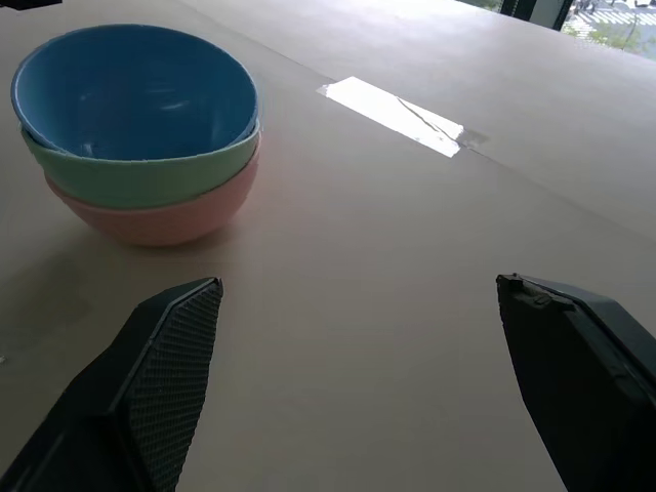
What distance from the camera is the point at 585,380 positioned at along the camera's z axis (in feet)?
0.218

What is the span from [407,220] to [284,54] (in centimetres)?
32.5

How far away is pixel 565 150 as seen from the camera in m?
0.394

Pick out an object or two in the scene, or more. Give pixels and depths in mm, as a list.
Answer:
- pink bowl [164, 220]: 224 mm
- green bowl [144, 176]: 199 mm

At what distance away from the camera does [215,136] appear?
28.7 centimetres

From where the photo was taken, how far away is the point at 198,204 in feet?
0.731

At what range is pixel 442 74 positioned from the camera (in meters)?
0.503

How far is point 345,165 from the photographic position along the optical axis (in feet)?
1.148

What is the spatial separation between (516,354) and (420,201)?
0.791 feet

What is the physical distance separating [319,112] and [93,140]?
21.8 cm

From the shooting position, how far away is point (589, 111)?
1.507 feet

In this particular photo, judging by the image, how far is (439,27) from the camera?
2.096 ft

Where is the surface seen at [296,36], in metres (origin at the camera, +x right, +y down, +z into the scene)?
(-0.035, -0.293, 0.565)

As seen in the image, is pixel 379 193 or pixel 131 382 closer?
pixel 131 382

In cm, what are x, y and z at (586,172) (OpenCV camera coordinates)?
(24.3, -6.7, 36.8)

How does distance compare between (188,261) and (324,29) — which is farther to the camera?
(324,29)

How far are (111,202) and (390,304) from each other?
16.6cm

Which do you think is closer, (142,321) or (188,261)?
(142,321)
